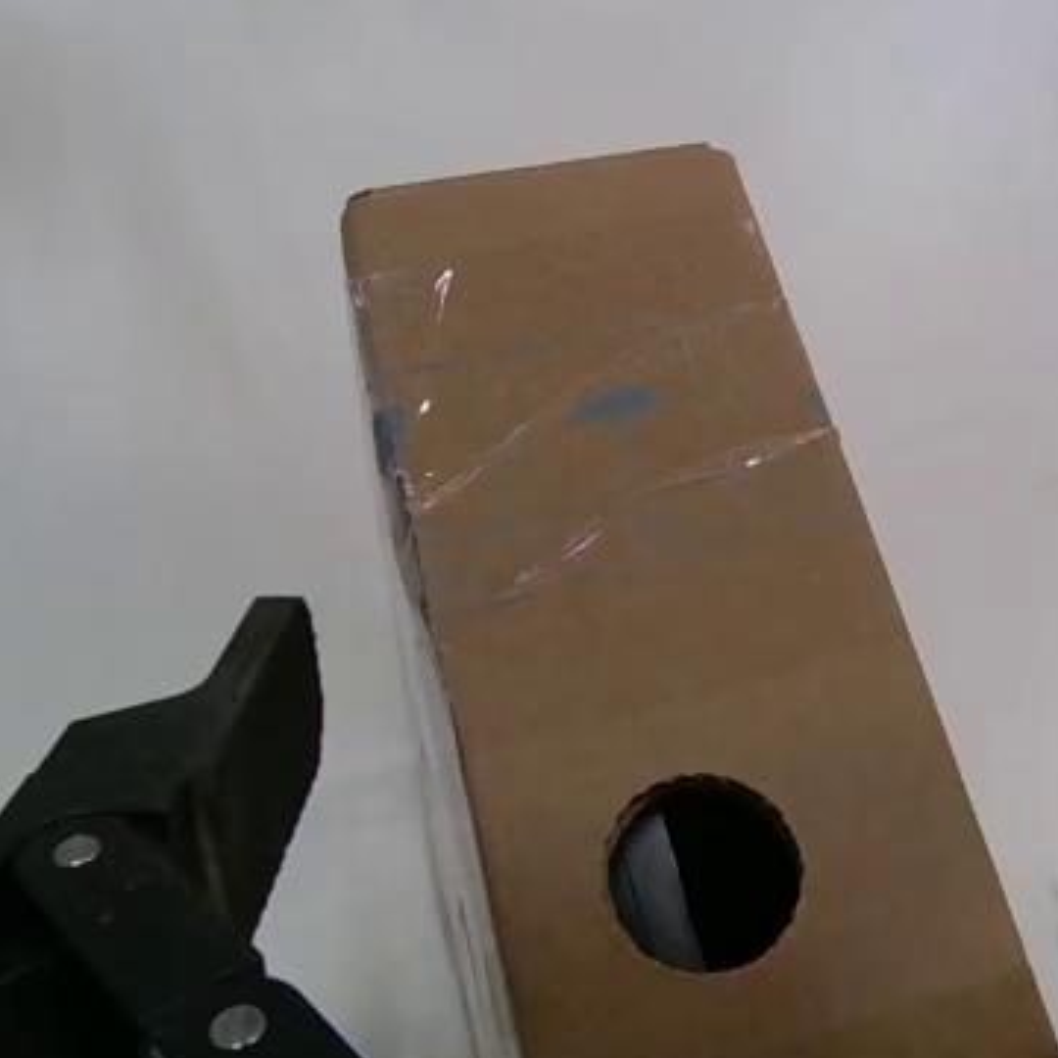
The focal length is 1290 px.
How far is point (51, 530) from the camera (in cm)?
39.3
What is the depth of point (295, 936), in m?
0.35
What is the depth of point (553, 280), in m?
0.15
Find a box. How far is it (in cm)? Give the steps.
Pixel: (683, 677)
Edges: (456, 747), (910, 639)
Span in the image = sqrt((910 - 456)**2 + (747 - 639)**2) = 467 px
True span ~ 4.9 cm
Depth = focal length * true span / span in the image = 1290 * 4.9 / 467 = 13.5 cm
